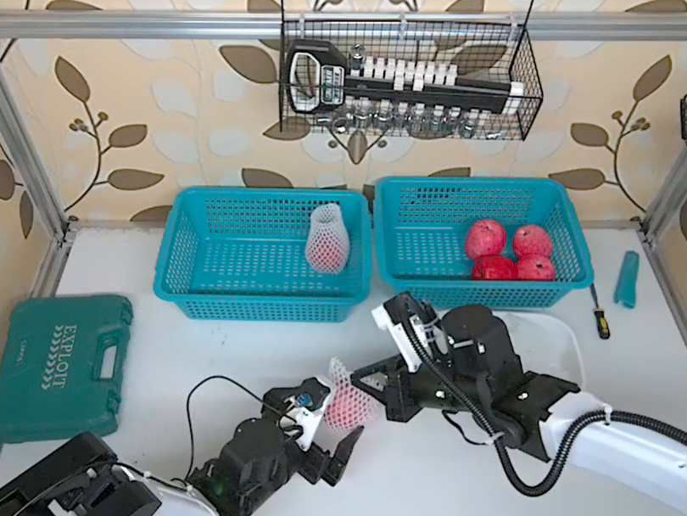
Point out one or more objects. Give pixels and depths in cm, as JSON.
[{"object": "green plastic tool case", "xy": [60, 374], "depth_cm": 96.3}, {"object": "back black wire basket", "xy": [377, 65], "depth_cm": 82.6}, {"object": "black white tool set", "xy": [324, 76], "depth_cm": 85.1}, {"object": "black handled screwdriver", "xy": [604, 330], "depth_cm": 105.9}, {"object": "row of glass vials", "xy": [360, 117], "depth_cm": 90.2}]
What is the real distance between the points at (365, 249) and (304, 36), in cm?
35.1
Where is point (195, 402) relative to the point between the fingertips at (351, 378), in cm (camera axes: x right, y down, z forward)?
-19.3, 1.9, -7.2
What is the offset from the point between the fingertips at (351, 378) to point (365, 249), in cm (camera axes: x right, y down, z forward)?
3.6, -18.6, 23.2
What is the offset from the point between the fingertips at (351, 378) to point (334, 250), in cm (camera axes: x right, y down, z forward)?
-1.5, -18.6, 27.8
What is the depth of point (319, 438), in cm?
78.2
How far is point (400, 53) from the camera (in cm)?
95.4
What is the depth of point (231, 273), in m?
1.16
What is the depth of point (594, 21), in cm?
92.8
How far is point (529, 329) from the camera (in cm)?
102.5
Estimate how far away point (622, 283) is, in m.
1.13
